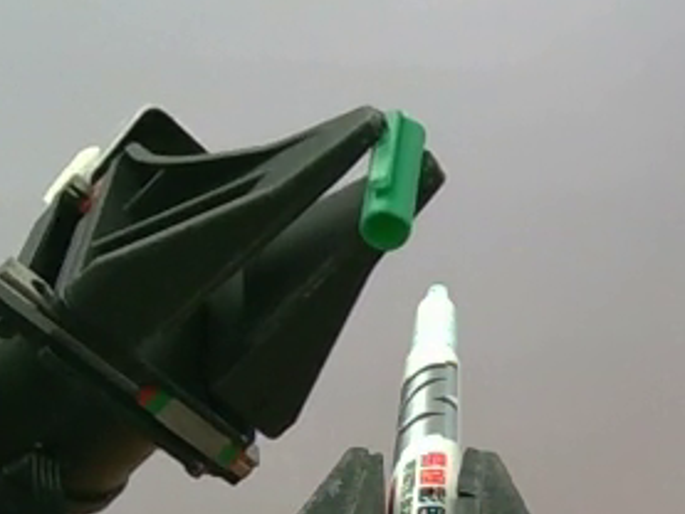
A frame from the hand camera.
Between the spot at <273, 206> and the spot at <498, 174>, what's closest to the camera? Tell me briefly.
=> the spot at <273, 206>
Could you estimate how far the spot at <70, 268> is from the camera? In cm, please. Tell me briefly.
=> Somewhere near 27.0 centimeters.
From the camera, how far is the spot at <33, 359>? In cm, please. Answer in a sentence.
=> I'd say 28.9 centimeters.
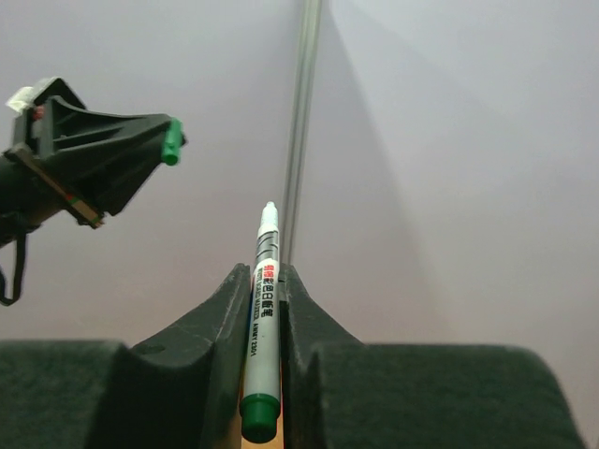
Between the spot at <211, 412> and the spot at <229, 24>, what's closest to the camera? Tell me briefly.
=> the spot at <211, 412>
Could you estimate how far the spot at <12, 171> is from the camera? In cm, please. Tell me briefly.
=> Somewhere near 26.9 centimeters.
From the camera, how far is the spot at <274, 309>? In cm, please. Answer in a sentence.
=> I'd say 11.7 centimeters.
